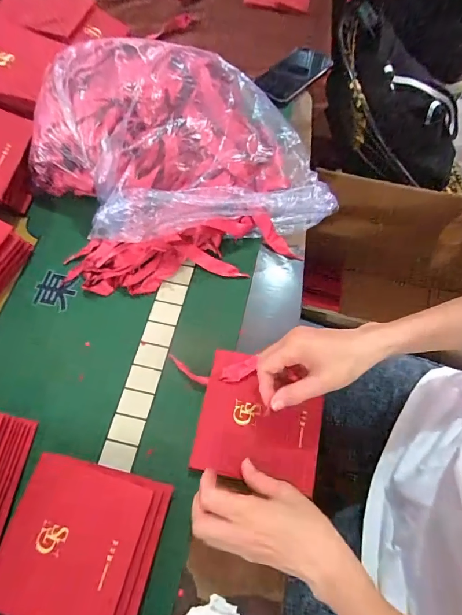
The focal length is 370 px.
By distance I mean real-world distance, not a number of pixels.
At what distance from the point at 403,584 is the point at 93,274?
0.54 meters

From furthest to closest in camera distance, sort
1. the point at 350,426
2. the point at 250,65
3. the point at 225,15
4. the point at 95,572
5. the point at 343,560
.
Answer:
1. the point at 250,65
2. the point at 225,15
3. the point at 350,426
4. the point at 95,572
5. the point at 343,560

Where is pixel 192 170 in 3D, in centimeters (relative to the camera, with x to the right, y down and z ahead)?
(-5.2, -18.4, 49.0)

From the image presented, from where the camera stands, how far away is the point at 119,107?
446 mm

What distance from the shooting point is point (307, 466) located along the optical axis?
0.39 meters

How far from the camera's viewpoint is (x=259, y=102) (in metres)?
0.51

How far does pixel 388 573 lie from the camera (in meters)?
0.43

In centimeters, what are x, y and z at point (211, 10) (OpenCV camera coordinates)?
(-4.3, -64.7, 79.5)

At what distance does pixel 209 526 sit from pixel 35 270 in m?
0.42

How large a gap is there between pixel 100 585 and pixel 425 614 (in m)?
0.34

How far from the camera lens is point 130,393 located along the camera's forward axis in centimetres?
45.4

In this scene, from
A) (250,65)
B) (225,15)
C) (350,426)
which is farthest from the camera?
(250,65)

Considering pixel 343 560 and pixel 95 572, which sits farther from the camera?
pixel 95 572

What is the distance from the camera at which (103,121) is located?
44.6 centimetres

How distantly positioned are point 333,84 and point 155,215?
0.46 metres

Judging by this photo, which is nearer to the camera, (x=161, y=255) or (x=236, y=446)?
(x=236, y=446)

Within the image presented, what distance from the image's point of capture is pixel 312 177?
527mm

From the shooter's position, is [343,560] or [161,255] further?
[161,255]

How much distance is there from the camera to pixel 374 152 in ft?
2.29

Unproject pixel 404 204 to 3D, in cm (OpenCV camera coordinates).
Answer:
(35.1, -20.8, 74.0)

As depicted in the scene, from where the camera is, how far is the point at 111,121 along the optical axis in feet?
1.46

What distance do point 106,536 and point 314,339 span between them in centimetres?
28.8

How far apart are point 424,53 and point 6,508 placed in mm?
1184
